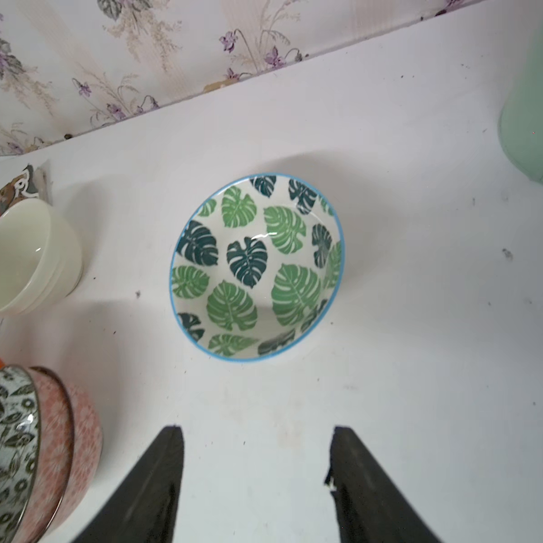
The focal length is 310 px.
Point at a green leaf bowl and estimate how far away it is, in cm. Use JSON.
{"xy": [258, 268], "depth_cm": 24.8}
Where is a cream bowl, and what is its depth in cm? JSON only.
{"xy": [24, 255], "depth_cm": 34.7}
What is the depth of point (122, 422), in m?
0.26
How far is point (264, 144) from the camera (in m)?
0.30
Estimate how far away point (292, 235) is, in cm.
23.9
